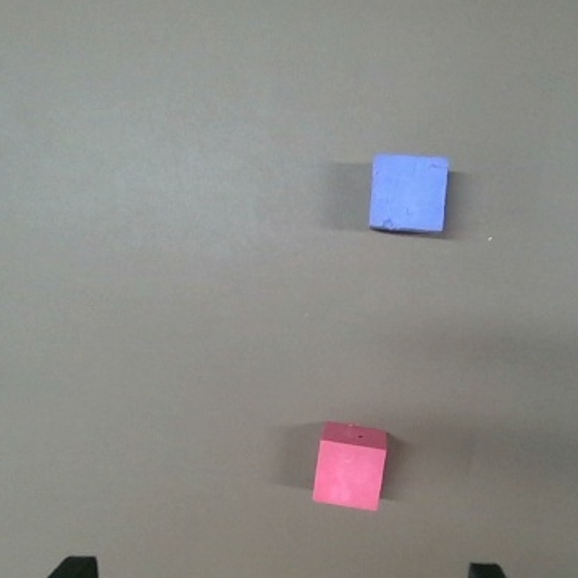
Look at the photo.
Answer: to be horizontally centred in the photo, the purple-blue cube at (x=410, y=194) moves left.
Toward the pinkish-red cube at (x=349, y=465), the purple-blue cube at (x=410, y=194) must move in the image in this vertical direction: down.
